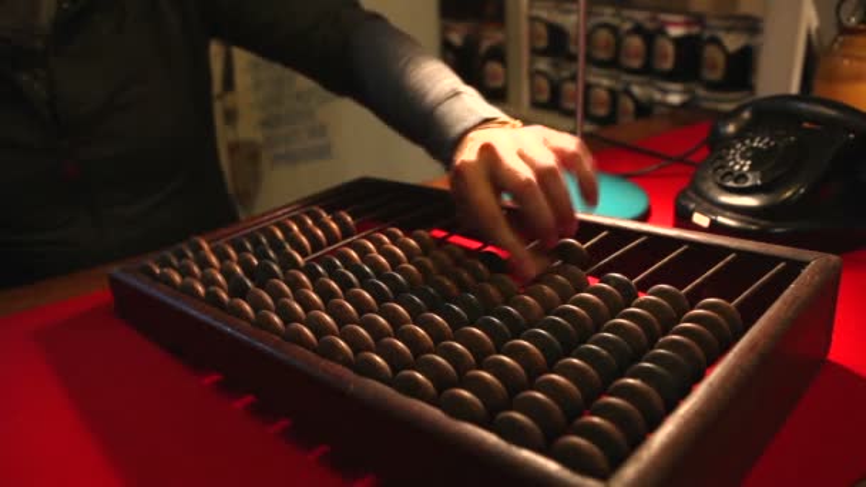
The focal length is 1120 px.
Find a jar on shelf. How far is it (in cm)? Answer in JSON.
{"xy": [729, 53], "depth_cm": 160.2}
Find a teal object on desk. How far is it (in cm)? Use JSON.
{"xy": [610, 197], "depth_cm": 120.4}
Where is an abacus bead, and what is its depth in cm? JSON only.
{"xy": [580, 456], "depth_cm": 70.2}
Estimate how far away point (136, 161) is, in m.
1.382
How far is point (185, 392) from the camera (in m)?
0.905
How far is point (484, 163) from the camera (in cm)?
95.7
